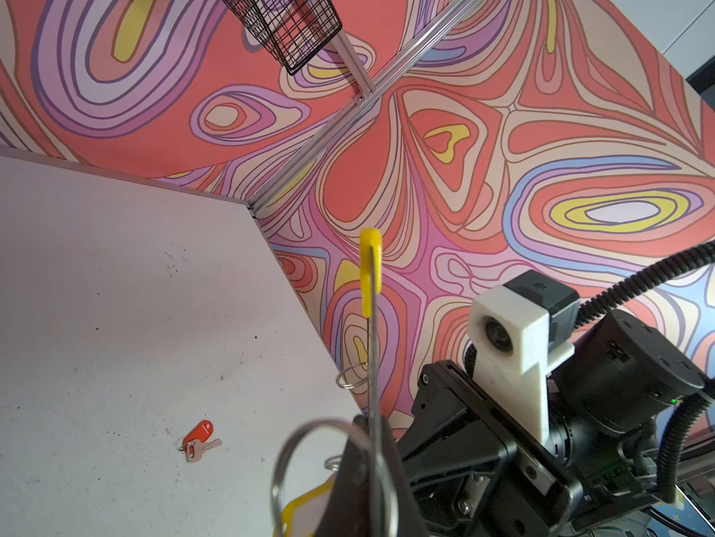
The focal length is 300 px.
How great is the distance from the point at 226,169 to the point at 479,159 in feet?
2.033

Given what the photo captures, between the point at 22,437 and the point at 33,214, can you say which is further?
the point at 33,214

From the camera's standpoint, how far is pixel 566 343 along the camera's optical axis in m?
0.157

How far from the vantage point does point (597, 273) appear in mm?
624

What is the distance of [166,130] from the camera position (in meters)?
0.580

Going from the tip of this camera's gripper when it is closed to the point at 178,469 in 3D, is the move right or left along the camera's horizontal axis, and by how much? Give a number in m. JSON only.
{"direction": "left", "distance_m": 0.225}

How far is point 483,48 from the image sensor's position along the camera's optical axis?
0.693 metres

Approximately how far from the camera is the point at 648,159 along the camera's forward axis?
1.907 feet

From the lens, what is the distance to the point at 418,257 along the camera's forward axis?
0.765 m

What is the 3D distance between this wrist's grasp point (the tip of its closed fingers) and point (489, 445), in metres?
0.102

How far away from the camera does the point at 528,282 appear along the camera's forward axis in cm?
15.7

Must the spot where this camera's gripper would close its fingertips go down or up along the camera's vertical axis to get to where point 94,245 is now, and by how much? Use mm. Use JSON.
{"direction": "up", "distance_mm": 82}

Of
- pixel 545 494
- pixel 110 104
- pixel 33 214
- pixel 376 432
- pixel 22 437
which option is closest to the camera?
pixel 376 432

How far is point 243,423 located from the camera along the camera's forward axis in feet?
1.610

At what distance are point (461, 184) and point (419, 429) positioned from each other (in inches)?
25.73

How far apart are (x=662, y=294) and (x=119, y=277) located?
98.3cm

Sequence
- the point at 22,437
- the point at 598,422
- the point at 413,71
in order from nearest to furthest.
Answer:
the point at 598,422 → the point at 22,437 → the point at 413,71

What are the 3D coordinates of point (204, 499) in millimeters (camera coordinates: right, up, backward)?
(-192, -272, -391)

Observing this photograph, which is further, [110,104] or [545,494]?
[110,104]

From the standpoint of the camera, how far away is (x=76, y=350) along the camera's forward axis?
0.371 metres

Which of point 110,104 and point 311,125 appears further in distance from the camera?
point 311,125

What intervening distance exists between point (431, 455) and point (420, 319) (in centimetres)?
62.5

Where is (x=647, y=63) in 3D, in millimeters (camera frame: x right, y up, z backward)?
(583, 384, -574)

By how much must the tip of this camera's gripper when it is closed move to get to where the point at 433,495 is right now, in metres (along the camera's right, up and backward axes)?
(0.042, -0.075, -0.082)

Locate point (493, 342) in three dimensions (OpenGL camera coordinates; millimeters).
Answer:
(71, -36, -155)

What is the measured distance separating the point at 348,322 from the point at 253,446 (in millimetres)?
409

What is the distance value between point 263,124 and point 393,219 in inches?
14.88
